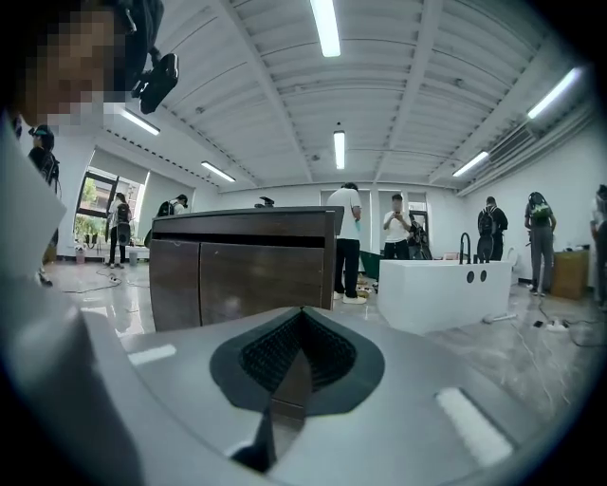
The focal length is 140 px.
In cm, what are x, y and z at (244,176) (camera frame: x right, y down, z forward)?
(-179.6, -184.0, 400.1)

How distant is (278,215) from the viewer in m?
0.32

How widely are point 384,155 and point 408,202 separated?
2.00 meters

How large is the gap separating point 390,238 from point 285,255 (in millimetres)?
2576

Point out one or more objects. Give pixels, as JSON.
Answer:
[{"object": "white tub", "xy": [446, 286]}]

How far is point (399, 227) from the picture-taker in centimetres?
222.8

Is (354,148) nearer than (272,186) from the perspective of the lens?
Yes

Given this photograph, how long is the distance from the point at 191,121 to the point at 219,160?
1.24m

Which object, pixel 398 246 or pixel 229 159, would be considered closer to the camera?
pixel 398 246

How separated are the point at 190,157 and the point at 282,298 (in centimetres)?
471.0

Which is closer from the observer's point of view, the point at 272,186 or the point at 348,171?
the point at 348,171

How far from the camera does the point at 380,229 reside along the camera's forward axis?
13.093 feet

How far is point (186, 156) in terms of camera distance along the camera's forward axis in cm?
296.1

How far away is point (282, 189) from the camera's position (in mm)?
4675

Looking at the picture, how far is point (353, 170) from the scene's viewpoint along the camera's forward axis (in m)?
3.81

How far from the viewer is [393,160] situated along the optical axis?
10.064 feet

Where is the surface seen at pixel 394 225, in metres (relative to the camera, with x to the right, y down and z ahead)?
(1.593, -0.195, 2.272)

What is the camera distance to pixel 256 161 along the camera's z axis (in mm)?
3556
